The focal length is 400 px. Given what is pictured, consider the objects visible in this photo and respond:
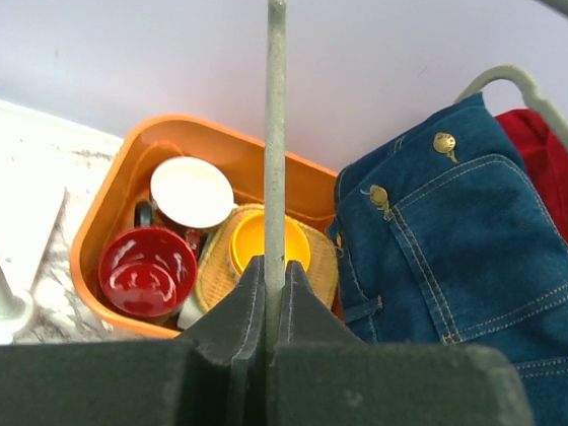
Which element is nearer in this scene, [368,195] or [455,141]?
[455,141]

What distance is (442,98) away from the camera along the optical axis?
1.722ft

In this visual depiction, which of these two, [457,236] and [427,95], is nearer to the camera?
[457,236]

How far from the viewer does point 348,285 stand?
1.288 feet

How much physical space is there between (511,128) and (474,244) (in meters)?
0.209

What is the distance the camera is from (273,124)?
0.392ft

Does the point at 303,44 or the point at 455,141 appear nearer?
the point at 455,141

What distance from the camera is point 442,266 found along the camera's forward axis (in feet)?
1.037

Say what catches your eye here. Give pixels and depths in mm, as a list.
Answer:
- thin grey metal rod (275,125): 120 mm

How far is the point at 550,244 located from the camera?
278 mm

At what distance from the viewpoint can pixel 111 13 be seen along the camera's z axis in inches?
19.11

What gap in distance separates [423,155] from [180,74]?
360mm

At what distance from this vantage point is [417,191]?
0.340 metres

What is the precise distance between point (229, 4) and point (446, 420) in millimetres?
503

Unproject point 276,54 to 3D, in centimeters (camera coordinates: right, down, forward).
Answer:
(-0.2, -4.8, 12.0)

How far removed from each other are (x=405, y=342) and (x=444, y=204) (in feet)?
0.389

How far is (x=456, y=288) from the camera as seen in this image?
305 millimetres

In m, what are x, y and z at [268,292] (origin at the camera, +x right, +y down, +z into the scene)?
(-0.004, 0.022, 0.108)
